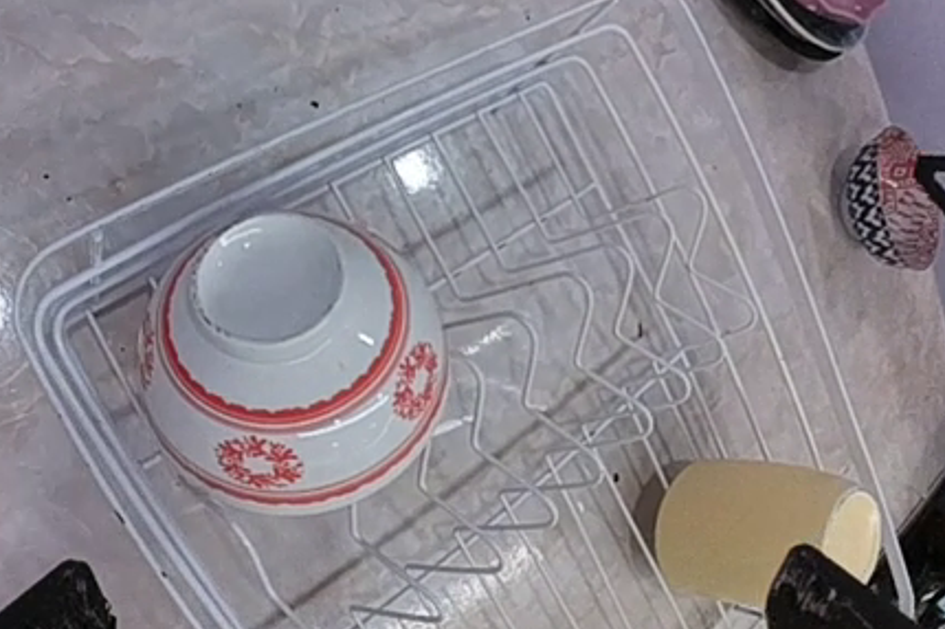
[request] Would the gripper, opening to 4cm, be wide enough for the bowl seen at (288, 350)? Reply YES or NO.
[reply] NO
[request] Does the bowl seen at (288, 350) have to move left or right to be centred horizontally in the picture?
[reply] right
